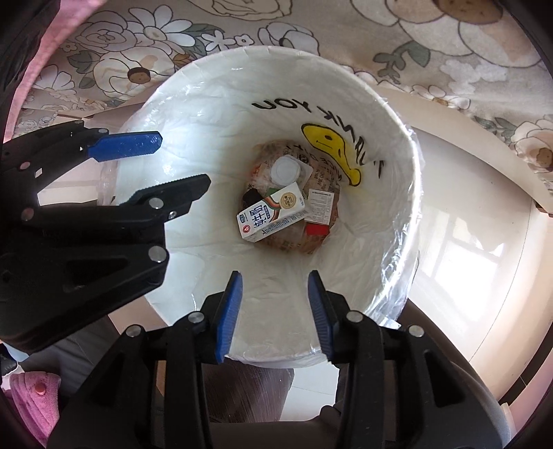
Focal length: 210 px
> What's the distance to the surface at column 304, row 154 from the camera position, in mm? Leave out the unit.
365
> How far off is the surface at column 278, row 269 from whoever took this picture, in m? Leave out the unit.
0.324
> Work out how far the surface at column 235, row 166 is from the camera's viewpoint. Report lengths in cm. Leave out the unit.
34.8
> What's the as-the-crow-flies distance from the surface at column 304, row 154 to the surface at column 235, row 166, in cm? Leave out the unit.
12.4
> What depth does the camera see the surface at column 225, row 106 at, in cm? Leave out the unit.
19.5
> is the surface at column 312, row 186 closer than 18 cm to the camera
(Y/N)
N
